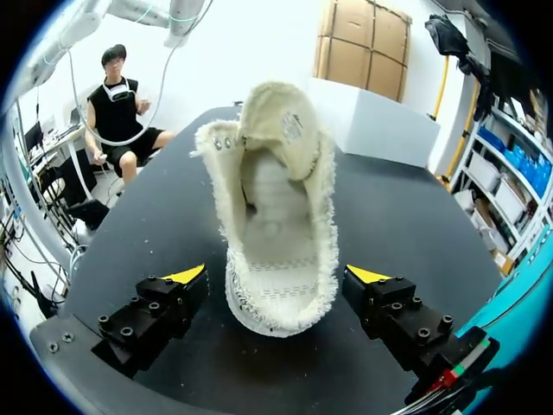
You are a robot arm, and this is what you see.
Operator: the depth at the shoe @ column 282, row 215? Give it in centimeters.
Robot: I'd estimate 18 cm.
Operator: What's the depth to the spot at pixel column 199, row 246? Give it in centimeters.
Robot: About 16 cm from the camera.
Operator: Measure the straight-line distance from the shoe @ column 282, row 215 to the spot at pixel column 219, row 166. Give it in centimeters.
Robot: 8 cm or so.
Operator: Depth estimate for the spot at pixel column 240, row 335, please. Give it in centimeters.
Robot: Depth: 10 cm.
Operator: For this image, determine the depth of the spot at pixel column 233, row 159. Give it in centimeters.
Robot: The camera is 15 cm from the spot at pixel column 233, row 159.
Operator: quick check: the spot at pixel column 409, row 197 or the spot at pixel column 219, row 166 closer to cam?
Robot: The nearer one is the spot at pixel column 219, row 166.
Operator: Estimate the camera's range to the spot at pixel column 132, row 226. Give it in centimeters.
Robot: I'd estimate 16 cm.
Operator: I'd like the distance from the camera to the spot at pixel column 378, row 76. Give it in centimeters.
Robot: Approximately 103 cm.
